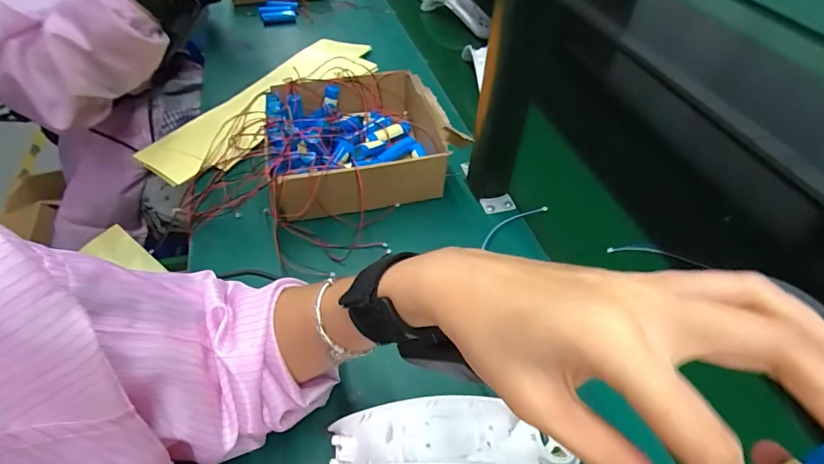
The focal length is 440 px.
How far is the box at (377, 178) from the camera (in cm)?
57.7
